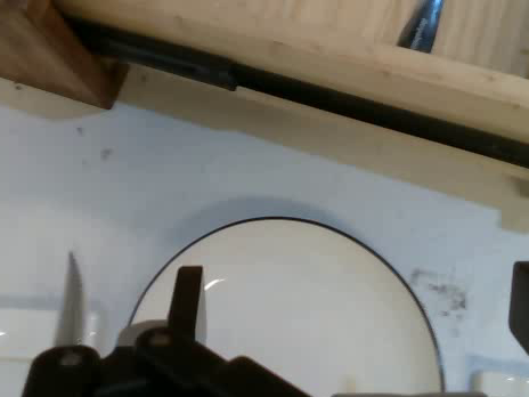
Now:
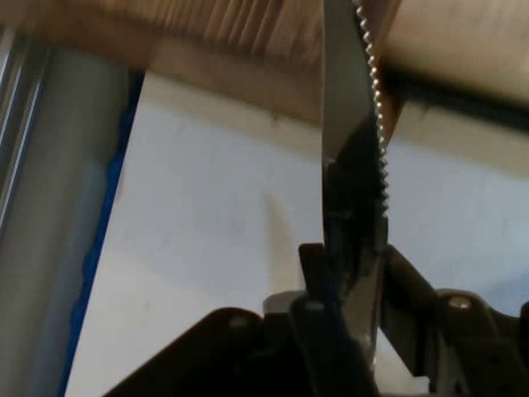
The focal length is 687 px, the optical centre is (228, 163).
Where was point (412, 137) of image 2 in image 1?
[131, 99]
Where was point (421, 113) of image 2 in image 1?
[139, 79]
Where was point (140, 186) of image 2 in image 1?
out of view
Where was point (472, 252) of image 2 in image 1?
[174, 192]
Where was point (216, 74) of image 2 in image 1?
out of view
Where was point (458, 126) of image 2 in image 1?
[168, 88]
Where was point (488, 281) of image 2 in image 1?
[186, 215]
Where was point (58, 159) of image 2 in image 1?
out of view
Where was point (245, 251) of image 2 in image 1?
out of view
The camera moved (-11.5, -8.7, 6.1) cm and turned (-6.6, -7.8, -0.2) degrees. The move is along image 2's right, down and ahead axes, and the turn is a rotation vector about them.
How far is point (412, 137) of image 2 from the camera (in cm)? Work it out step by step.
In image 1: (131, 99)
Lens distortion: small
Without the rotation = (131, 99) rotated by (6.6, 7.8, 0.2) degrees = (225, 19)
Shift in x = 225 - 412 = -187 px
Pixels from centre = 225 - 228 = -3 px
Depth = (focal length · move right - pixels from centre · move ahead) / shift = (687 · (-11.5) - (-3) · 6.1) / (-187) = (-7900.5 - (-18.3)) / (-187) = -7882.2 / (-187) = 42.2 cm
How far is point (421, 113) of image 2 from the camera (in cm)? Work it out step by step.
In image 1: (139, 79)
Lens distortion: small
Without the rotation = (139, 79) rotated by (6.6, 7.8, 0.2) degrees = (233, -2)
Shift in x = 233 - 421 = -188 px
Pixels from centre = 233 - 228 = 5 px
Depth = (focal length · move right - pixels from centre · move ahead) / shift = (687 · (-11.5) - 5 · 6.1) / (-188) = (-7900.5 - 30.5) / (-188) = -7931 / (-188) = 42.2 cm
